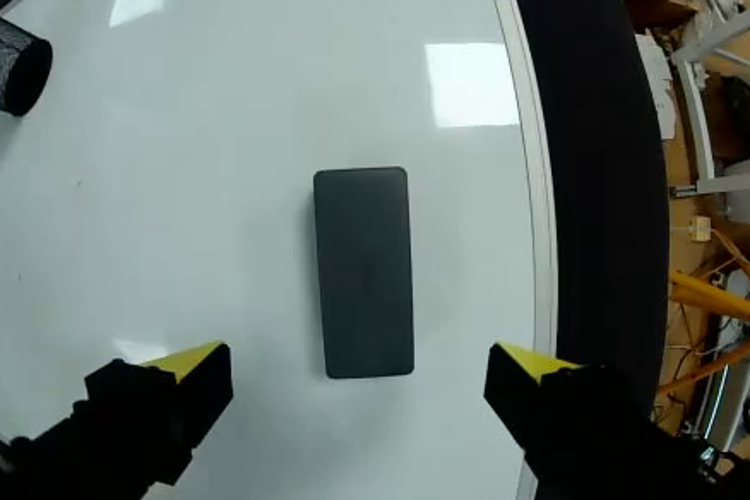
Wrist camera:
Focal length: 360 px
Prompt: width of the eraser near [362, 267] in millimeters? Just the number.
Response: 47

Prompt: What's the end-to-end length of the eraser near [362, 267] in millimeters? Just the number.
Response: 108

